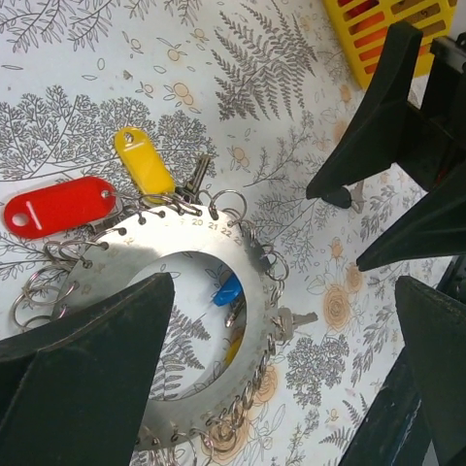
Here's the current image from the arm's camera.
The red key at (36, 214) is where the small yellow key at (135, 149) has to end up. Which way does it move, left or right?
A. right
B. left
B.
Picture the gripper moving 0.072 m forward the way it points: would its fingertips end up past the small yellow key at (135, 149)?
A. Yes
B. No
B.
